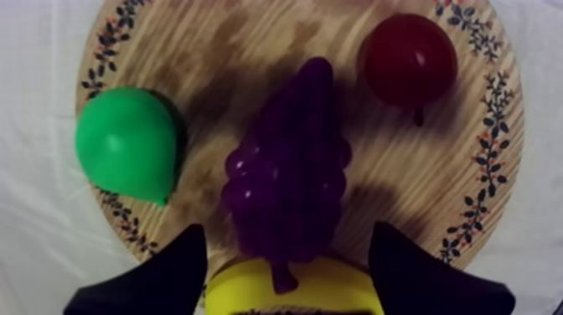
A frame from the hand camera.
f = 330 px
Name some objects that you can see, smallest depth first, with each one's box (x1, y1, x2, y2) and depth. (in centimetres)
- red toy fruit: [363, 14, 457, 109], 13.8 cm
- purple toy grape bunch: [222, 58, 352, 294], 16.4 cm
- green toy fruit: [76, 88, 177, 205], 16.5 cm
- round wooden plate: [77, 0, 524, 273], 19.3 cm

